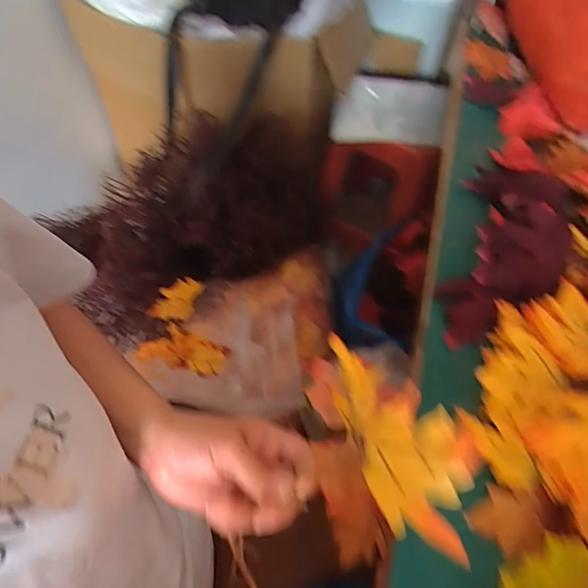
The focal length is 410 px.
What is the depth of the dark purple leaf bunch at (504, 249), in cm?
45.1
